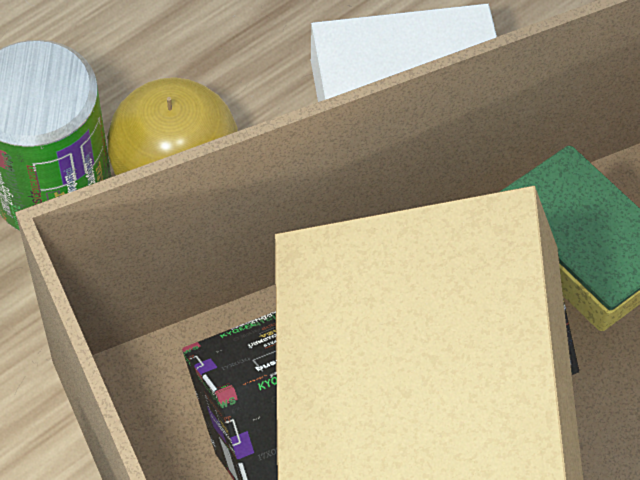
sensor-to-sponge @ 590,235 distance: 1.009 metres
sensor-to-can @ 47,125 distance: 1.010 metres
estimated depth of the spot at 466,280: 0.913 metres
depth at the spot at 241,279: 1.059 metres
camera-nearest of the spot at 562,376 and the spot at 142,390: the spot at 562,376
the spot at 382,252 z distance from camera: 0.937 metres
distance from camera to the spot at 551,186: 1.026 metres
